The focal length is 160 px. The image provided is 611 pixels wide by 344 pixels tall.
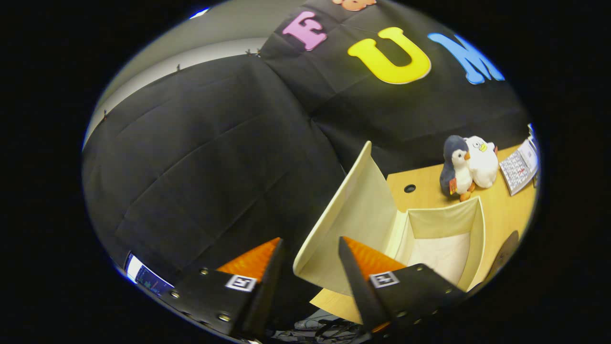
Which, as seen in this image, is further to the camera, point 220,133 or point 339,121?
point 339,121

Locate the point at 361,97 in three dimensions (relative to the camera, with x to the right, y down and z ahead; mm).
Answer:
(242, -429, 608)

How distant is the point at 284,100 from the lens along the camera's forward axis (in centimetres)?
74.0

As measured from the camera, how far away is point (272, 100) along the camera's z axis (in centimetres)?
70.2

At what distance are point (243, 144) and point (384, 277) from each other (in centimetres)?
67.7

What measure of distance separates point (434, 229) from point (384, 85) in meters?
0.64

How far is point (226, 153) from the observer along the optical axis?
1.852ft

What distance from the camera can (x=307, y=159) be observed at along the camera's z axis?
80.4 centimetres

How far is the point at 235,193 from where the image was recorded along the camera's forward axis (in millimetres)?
572

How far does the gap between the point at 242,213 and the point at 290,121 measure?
55.4 centimetres

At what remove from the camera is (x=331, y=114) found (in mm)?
777

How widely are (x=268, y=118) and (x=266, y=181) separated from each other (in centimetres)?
34.7

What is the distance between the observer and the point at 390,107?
0.56m

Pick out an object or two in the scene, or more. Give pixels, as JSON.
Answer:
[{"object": "calculator", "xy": [520, 167]}, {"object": "storage box", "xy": [444, 229]}, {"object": "wooden table", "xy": [501, 210]}]

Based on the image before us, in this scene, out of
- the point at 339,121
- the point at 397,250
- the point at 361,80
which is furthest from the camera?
the point at 339,121

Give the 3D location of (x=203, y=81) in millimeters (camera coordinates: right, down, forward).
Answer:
(-518, -540, 480)

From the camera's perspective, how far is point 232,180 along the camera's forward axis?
57.2 cm

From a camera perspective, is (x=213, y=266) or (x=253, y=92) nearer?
(x=213, y=266)
